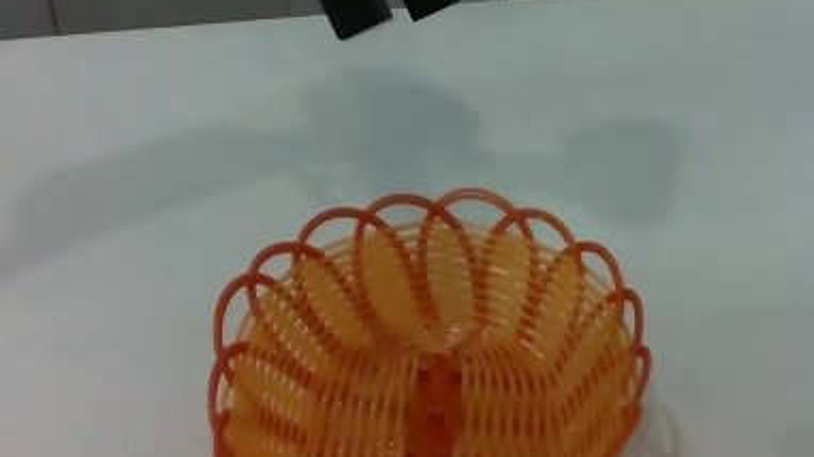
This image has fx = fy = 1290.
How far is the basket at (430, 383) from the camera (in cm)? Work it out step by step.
Actual span ≈ 15.5 cm
Edge pixels: (213, 422), (648, 377)
Span in pixels = sqrt((648 - 213)^2 + (422 - 377)^2) = 437 px
Distance = focal length * actual span / span in pixels = 1290 * 15.5 / 437 = 45.8 cm
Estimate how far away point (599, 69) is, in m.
0.728
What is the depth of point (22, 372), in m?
0.476
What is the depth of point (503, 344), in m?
0.486
